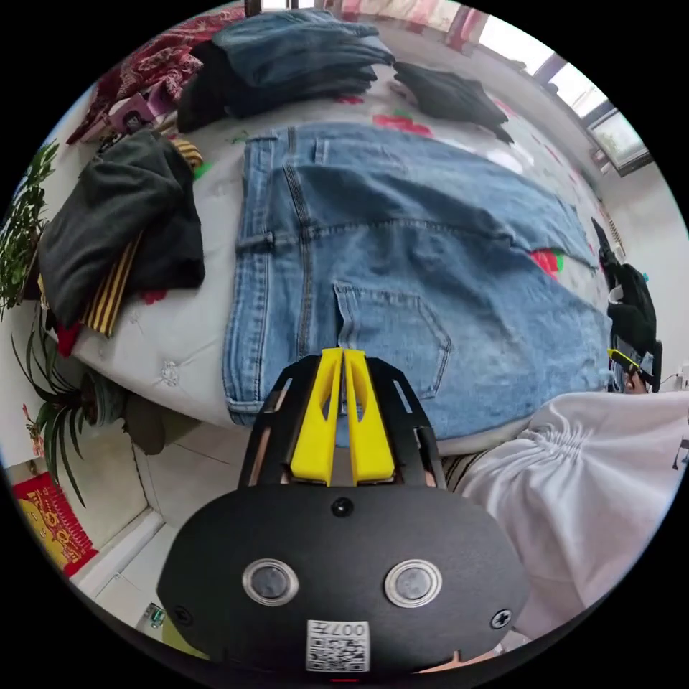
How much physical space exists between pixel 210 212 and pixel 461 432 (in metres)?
0.463

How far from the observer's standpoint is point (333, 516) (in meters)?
0.044

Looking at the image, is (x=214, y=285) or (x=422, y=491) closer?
(x=422, y=491)

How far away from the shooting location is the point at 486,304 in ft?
0.745

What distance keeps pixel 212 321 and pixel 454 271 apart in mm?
307

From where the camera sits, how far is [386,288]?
0.730 ft

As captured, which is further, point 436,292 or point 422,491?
point 436,292

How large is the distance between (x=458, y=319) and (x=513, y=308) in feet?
0.374

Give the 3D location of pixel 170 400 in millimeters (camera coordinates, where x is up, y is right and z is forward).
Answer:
(-68, -241, 206)

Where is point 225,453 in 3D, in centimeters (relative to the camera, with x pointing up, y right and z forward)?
(-57.8, -68.8, 93.1)

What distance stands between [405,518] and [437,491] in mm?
13

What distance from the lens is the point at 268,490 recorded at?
0.049 meters

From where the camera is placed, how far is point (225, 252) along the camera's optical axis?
215mm

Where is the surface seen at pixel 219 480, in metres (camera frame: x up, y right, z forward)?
(-0.766, -0.753, 0.901)

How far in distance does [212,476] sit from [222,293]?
123.8cm

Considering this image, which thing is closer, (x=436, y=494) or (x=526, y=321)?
(x=436, y=494)

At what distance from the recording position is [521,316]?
238 mm

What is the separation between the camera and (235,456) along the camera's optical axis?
0.940m

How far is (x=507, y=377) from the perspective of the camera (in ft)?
0.751

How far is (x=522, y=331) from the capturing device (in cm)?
23.5

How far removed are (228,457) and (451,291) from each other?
126.7 centimetres
